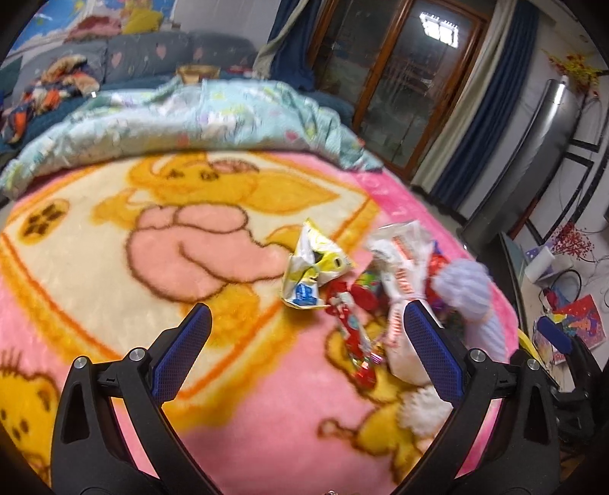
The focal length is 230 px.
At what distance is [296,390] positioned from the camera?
153mm

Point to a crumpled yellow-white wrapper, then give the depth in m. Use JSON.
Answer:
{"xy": [316, 267], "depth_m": 0.210}

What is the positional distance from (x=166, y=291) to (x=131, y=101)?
41.7 centimetres

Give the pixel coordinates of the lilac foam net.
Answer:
[468,289]

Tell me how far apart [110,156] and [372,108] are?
2.59 metres

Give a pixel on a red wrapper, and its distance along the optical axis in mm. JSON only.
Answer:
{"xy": [354, 335], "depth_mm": 184}

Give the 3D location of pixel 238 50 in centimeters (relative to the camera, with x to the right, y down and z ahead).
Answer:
(-78.0, -229.6, 202.2)

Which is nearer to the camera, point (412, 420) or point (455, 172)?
point (412, 420)

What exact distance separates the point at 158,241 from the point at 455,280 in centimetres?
27.5

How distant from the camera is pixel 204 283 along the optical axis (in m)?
0.20

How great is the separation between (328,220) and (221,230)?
0.479ft

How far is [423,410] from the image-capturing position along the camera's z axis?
13.1cm

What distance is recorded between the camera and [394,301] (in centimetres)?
19.4

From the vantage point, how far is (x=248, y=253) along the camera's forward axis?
0.24 metres

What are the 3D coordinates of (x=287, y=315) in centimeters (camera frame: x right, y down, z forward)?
(-1.4, 6.5, 20.1)

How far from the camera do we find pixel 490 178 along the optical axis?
5.337 ft

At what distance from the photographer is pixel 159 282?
18.0cm

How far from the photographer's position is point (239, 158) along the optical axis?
0.38m

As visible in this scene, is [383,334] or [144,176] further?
[144,176]

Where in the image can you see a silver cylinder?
(541, 152)

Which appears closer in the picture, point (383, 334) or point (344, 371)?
point (344, 371)
